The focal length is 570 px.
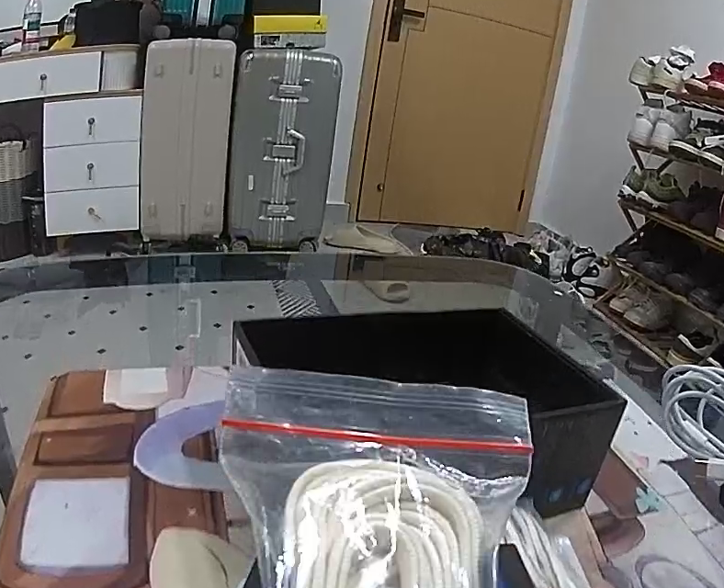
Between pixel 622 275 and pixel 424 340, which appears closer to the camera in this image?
pixel 424 340

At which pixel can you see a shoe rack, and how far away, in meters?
(717, 189), 1.550 meters

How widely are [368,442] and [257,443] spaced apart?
0.027 meters

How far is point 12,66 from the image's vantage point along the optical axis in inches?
59.36

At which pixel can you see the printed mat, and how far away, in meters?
[92, 538], 0.228 meters

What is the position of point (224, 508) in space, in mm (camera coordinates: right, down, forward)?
(-70, 105, 263)

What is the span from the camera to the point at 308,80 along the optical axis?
1.803 metres

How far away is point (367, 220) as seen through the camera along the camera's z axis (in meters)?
2.625

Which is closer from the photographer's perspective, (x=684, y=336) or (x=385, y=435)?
(x=385, y=435)

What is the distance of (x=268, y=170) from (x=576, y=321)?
145.4 cm

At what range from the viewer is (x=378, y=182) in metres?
2.559

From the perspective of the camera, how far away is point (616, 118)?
2.232m

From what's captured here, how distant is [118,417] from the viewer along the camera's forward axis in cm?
32.2

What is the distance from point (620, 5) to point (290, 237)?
1.807 meters

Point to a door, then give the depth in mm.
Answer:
(469,33), 2365 mm

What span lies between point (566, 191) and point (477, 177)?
0.433 meters

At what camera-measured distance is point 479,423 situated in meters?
0.147

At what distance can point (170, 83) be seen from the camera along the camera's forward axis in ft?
5.595

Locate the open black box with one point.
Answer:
(435, 348)

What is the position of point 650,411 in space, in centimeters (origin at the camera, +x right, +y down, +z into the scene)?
(24.1, 8.9, 41.9)

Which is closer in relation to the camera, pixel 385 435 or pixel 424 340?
pixel 385 435
